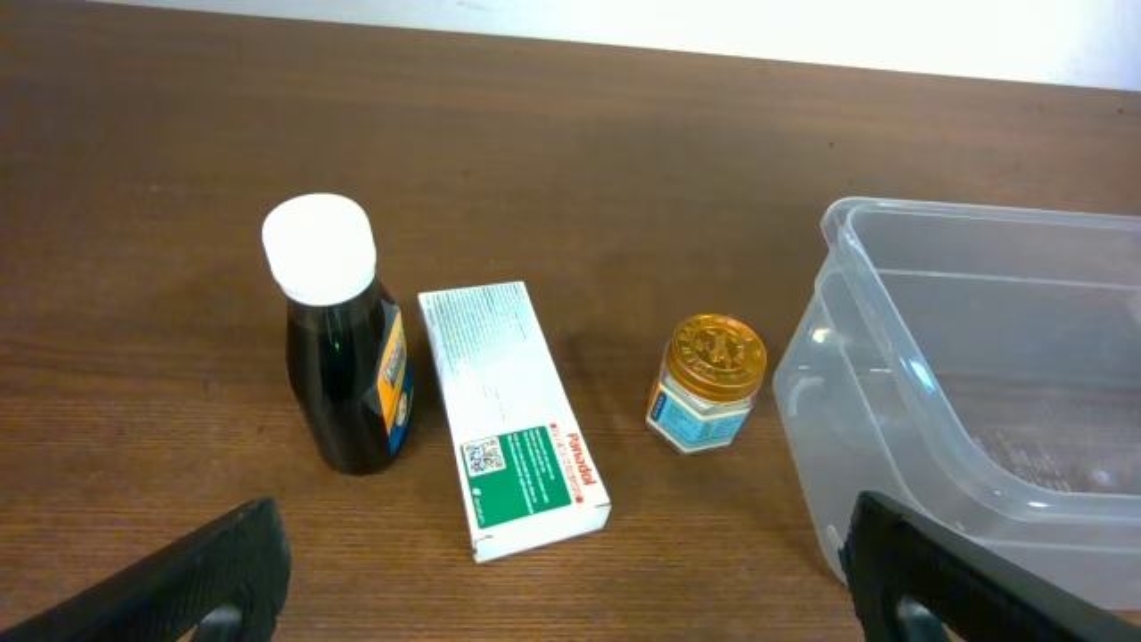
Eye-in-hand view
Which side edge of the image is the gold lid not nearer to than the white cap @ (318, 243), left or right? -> Left
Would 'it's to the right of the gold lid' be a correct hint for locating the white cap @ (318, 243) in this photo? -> No
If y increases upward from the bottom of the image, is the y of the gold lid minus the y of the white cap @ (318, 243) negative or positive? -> Negative
